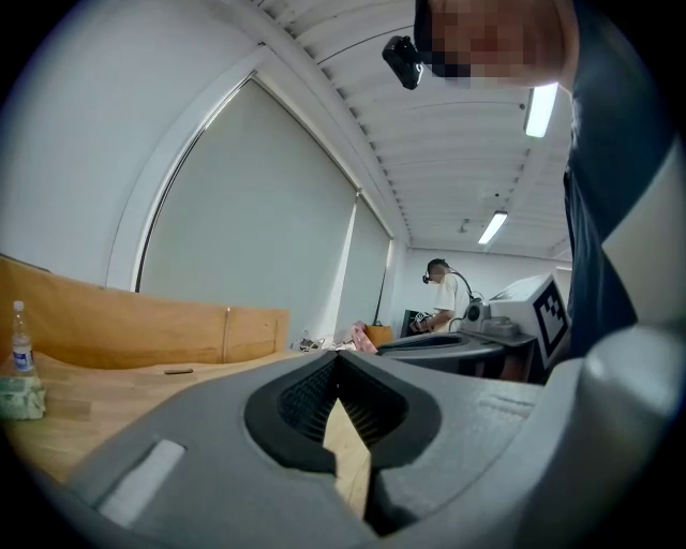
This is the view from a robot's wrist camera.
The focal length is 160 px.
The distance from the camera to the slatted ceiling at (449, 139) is 142.8 centimeters.
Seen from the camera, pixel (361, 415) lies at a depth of 7.5 centimeters.
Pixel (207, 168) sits 68.5 centimeters from the camera.
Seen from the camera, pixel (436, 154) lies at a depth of 171.5 centimeters.
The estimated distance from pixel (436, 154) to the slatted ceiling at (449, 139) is 29.2 centimeters.
